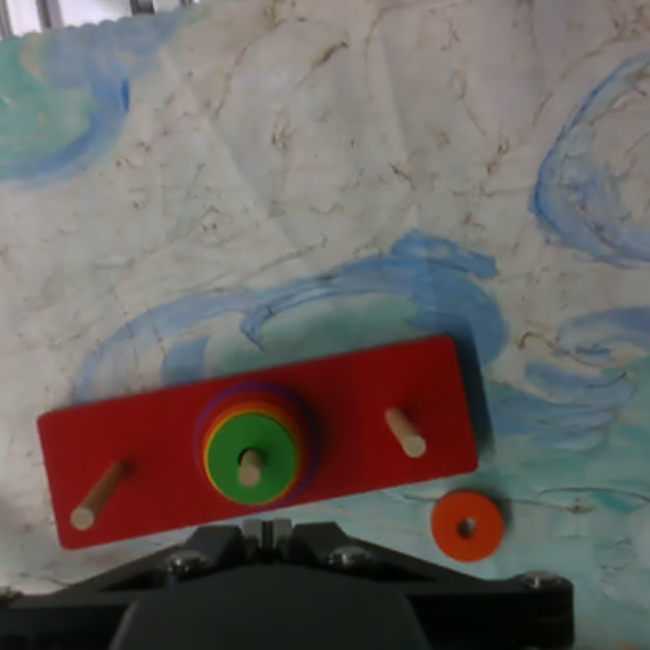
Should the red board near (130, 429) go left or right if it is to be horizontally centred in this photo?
right
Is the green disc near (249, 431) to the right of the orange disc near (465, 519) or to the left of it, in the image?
left
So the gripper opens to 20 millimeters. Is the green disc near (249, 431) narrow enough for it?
No
